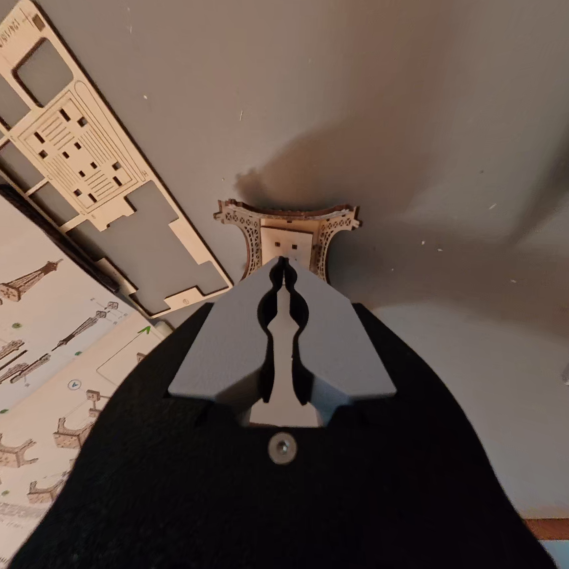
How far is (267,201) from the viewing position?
145 mm

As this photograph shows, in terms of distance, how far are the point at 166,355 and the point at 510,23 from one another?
18.1 cm

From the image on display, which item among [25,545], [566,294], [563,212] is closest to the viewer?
[25,545]

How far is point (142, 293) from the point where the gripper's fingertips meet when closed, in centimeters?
12.6

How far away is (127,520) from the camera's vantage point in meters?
0.041

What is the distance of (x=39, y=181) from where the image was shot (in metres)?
0.149

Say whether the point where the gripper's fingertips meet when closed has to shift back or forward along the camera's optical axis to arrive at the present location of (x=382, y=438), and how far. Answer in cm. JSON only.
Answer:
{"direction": "back", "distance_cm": 10.1}

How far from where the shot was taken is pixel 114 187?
146mm

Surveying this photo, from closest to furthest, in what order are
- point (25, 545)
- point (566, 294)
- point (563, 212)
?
point (25, 545) < point (563, 212) < point (566, 294)

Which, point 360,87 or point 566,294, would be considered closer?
point 360,87

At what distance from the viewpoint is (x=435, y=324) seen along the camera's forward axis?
0.615 ft

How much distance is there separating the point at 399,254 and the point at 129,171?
0.173 metres

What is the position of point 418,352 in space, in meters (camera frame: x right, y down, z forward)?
(0.115, 0.059, 0.206)

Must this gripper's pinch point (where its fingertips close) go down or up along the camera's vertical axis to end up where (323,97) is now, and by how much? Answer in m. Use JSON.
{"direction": "up", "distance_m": 0.075}

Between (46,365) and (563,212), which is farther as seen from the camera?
(46,365)

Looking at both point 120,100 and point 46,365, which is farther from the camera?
point 46,365

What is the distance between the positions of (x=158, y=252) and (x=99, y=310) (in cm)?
6.4

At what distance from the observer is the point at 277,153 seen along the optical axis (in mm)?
130

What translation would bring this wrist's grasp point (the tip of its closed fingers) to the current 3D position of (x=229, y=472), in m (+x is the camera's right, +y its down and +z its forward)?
(-0.011, 0.051, -0.106)

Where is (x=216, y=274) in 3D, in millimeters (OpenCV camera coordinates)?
(-51, -7, 179)

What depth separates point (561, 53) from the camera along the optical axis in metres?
0.099

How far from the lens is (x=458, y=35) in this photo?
0.323 feet

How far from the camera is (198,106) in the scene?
0.121m

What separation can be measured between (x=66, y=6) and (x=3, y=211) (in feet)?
0.369

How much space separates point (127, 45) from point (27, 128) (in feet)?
0.249

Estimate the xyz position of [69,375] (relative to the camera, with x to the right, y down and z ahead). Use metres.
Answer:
(-0.166, 0.070, 0.184)

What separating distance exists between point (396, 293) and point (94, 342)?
0.770 ft
